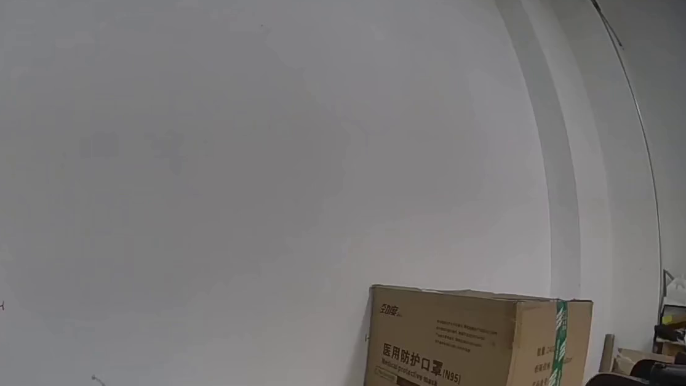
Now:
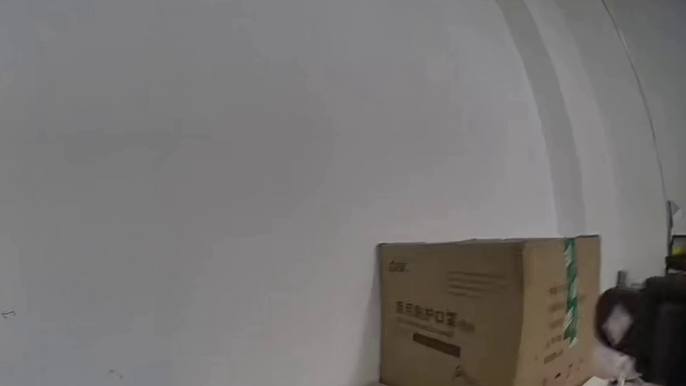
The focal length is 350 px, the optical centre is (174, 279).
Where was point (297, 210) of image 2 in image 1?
[298, 241]
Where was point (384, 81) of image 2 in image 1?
[400, 124]
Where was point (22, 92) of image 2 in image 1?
[41, 86]
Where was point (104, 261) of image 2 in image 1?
[100, 267]
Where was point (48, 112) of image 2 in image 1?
[65, 111]
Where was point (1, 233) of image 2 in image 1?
[1, 225]
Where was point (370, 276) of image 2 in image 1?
[361, 315]
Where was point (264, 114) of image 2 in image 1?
[278, 142]
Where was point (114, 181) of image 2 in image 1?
[120, 189]
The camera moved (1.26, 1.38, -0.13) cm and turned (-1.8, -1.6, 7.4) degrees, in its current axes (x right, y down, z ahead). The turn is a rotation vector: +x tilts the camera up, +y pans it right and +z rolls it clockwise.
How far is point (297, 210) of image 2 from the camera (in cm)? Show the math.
Same point in image 1: (298, 241)
Lens distortion: small
With the camera's turn undone = (298, 241) rotated by (1.8, 1.6, -7.4) degrees = (303, 213)
Parallax in x = 303 - 297 = 6 px, too small to triangulate
Estimated depth ~ 104.6 cm
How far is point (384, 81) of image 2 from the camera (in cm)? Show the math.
Same point in image 1: (400, 124)
Lens distortion: too large to triangulate
Estimated depth ~ 100.9 cm
